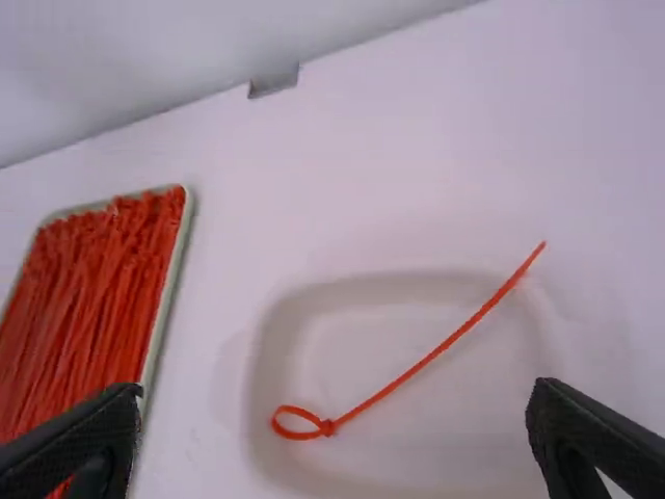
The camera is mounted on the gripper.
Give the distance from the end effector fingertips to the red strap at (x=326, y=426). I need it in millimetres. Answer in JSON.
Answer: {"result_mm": 189}
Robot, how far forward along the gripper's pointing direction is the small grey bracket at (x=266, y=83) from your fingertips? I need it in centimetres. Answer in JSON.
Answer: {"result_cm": 43.3}
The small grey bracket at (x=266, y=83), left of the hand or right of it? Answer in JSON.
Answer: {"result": "left"}
